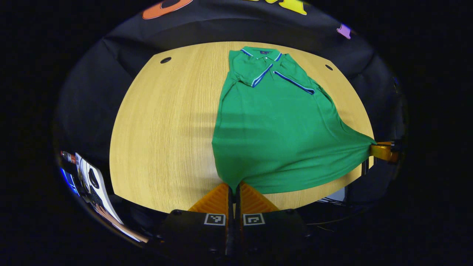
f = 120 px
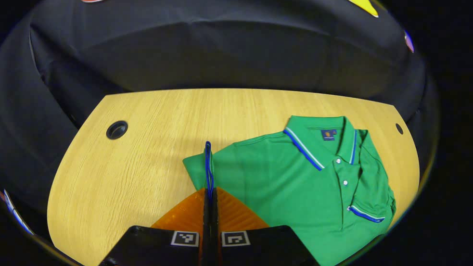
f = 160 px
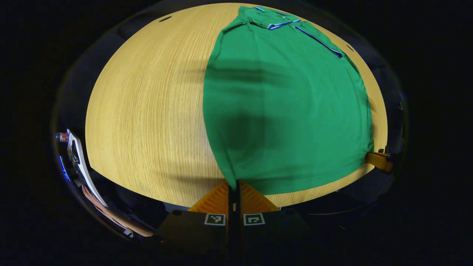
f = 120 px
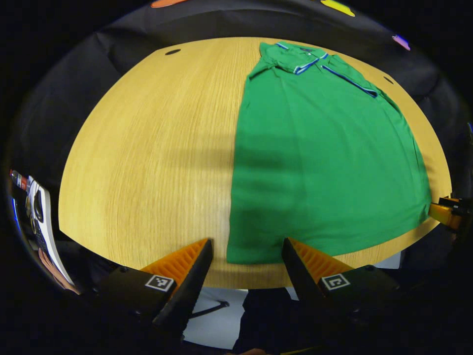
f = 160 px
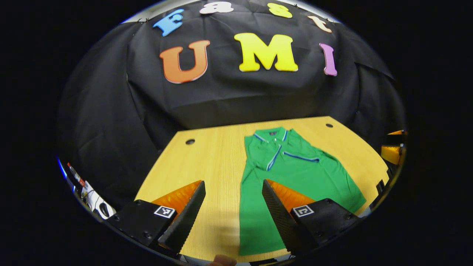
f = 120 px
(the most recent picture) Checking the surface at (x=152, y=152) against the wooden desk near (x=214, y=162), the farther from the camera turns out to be the surface at (x=152, y=152).
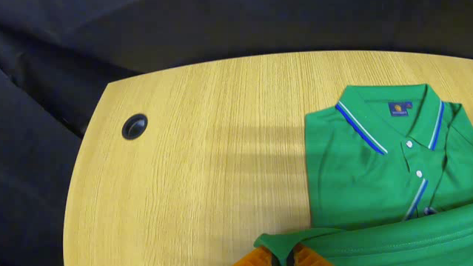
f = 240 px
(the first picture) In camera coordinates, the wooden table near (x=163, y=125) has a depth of 26 cm.
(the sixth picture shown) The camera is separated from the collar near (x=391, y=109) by 30 cm.
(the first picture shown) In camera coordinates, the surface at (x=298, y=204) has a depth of 20 cm.
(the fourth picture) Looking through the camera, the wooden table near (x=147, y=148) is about 18 cm away.
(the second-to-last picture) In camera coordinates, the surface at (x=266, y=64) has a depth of 52 cm.
